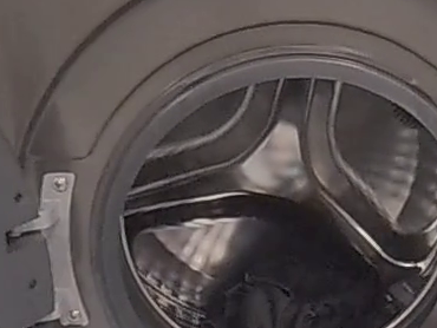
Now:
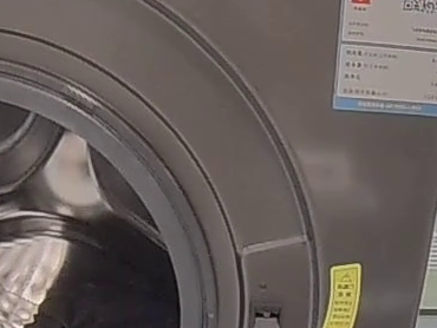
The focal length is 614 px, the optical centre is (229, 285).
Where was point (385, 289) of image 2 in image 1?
out of view
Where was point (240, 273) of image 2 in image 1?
out of view
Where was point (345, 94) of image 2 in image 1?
out of view
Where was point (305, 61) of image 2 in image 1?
out of view
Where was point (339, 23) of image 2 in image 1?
out of view
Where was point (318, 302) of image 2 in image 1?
out of view
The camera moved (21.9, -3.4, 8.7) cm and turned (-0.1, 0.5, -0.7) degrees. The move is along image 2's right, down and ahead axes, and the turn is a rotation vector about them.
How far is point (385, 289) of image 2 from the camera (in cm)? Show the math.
In image 1: out of view, so can't triangulate
Estimated depth ≈ 38.2 cm
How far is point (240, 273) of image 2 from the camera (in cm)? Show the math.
In image 1: out of view, so can't triangulate
Estimated depth ≈ 38.8 cm
